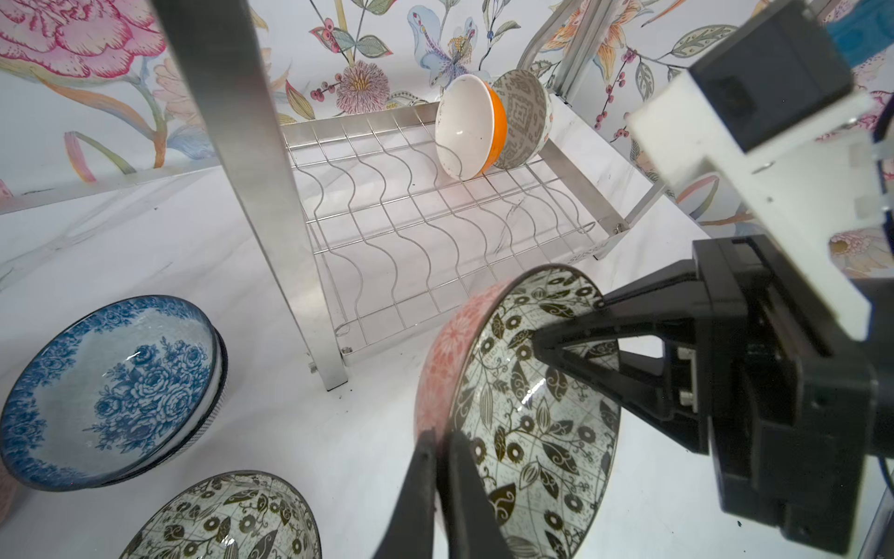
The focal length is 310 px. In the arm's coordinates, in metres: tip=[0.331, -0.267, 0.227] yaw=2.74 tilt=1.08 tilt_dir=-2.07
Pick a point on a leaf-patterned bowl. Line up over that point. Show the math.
Leaf-patterned bowl: at (538, 424)
Going straight down, the gripper lands at: (443, 449)
Error right in the image ≈ 0.058 m
Error up in the image ≈ 0.018 m
Image right, in the arm's axes = (cos(yaw), sin(yaw)) = (cos(2.74), sin(2.74)) = (-0.920, 0.391)
Image up, in the arm's axes = (-sin(yaw), cos(yaw)) = (-0.391, -0.920)
Move = error right · image right + error up · image up = 0.058 · (-0.920, 0.391) + 0.018 · (-0.391, -0.920) = (-0.060, 0.006) m
Target = tip + move = (0.331, -0.267) + (-0.060, 0.006) = (0.271, -0.261) m
Length of the move = √((-0.060)² + 0.006²) = 0.060 m
Lined up to begin with (within 0.02 m)? 0.060 ≥ 0.02, so no
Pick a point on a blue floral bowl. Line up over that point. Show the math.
Blue floral bowl: at (110, 391)
Going straight down, the gripper lands at: (443, 449)
Error right in the image ≈ -0.223 m
Error up in the image ≈ 0.053 m
Image right, in the arm's axes = (cos(yaw), sin(yaw)) = (cos(2.74), sin(2.74)) = (-0.920, 0.391)
Image up, in the arm's axes = (-sin(yaw), cos(yaw)) = (-0.391, -0.920)
Move = error right · image right + error up · image up = -0.223 · (-0.920, 0.391) + 0.053 · (-0.391, -0.920) = (0.184, -0.136) m
Target = tip + move = (0.331, -0.267) + (0.184, -0.136) = (0.515, -0.403) m
Length of the move = √(0.184² + (-0.136)²) = 0.229 m
Lined up to begin with (within 0.02 m)? 0.229 ≥ 0.02, so no
